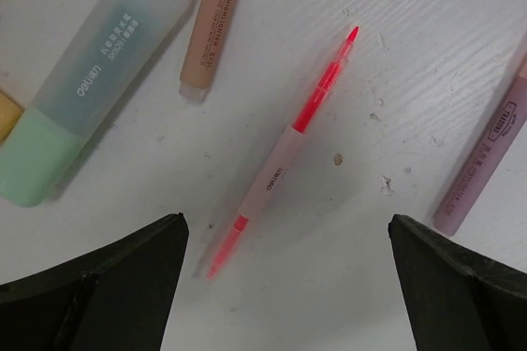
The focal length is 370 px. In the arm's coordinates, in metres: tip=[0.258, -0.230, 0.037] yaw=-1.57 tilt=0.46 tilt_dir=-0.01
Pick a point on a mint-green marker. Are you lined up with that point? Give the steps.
Mint-green marker: at (85, 93)
Where the gripper would land: (289, 194)
Error right in the image ≈ -0.075 m
Error up in the image ≈ 0.051 m
Image right, in the arm's axes = (cos(yaw), sin(yaw)) = (cos(-1.57), sin(-1.57)) = (0.001, -1.000)
Image up, in the arm's axes = (-sin(yaw), cos(yaw)) = (1.000, 0.001)
Move = error right × image right + error up × image up = -0.075 × (0.001, -1.000) + 0.051 × (1.000, 0.001) = (0.051, 0.075) m
Goal = tip + move = (0.258, -0.230) + (0.051, 0.075) = (0.309, -0.155) m
Distance to move = √(0.051² + 0.075²) = 0.091 m
Lined up (within 0.02 m)? 0.091 ≥ 0.02, so no
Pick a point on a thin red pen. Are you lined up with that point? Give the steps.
Thin red pen: at (291, 144)
Where the gripper would land: (289, 194)
Error right in the image ≈ 0.002 m
Error up in the image ≈ 0.025 m
Image right, in the arm's axes = (cos(yaw), sin(yaw)) = (cos(-1.57), sin(-1.57)) = (0.001, -1.000)
Image up, in the arm's axes = (-sin(yaw), cos(yaw)) = (1.000, 0.001)
Move = error right × image right + error up × image up = 0.002 × (0.001, -1.000) + 0.025 × (1.000, 0.001) = (0.025, -0.002) m
Goal = tip + move = (0.258, -0.230) + (0.025, -0.002) = (0.283, -0.232) m
Distance to move = √(0.025² + (-0.002)²) = 0.025 m
Lined up (within 0.02 m)? 0.025 ≥ 0.02, so no
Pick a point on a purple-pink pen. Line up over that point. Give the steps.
Purple-pink pen: at (514, 111)
Where the gripper would land: (289, 194)
Error right in the image ≈ 0.093 m
Error up in the image ≈ 0.041 m
Image right, in the arm's axes = (cos(yaw), sin(yaw)) = (cos(-1.57), sin(-1.57)) = (0.001, -1.000)
Image up, in the arm's axes = (-sin(yaw), cos(yaw)) = (1.000, 0.001)
Move = error right × image right + error up × image up = 0.093 × (0.001, -1.000) + 0.041 × (1.000, 0.001) = (0.041, -0.093) m
Goal = tip + move = (0.258, -0.230) + (0.041, -0.093) = (0.299, -0.323) m
Distance to move = √(0.041² + (-0.093)²) = 0.102 m
Already lined up (within 0.02 m)? 0.102 ≥ 0.02, so no
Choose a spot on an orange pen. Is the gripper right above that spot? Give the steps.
Orange pen: at (216, 28)
Where the gripper would land: (289, 194)
Error right in the image ≈ -0.025 m
Error up in the image ≈ 0.073 m
Image right, in the arm's axes = (cos(yaw), sin(yaw)) = (cos(-1.57), sin(-1.57)) = (0.001, -1.000)
Image up, in the arm's axes = (-sin(yaw), cos(yaw)) = (1.000, 0.001)
Move = error right × image right + error up × image up = -0.025 × (0.001, -1.000) + 0.073 × (1.000, 0.001) = (0.073, 0.025) m
Goal = tip + move = (0.258, -0.230) + (0.073, 0.025) = (0.331, -0.205) m
Distance to move = √(0.073² + 0.025²) = 0.077 m
Lined up (within 0.02 m)? 0.077 ≥ 0.02, so no
